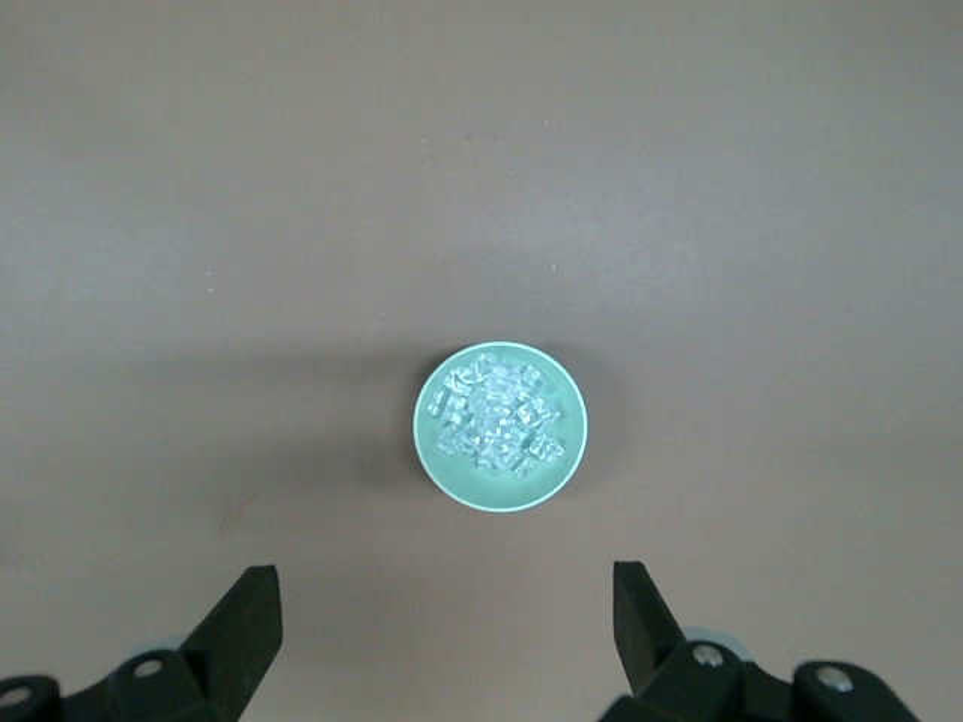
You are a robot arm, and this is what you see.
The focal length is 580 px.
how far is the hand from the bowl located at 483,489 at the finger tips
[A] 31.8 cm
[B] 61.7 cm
[A]

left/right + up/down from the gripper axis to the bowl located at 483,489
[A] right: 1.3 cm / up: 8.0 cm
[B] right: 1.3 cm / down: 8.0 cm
[B]

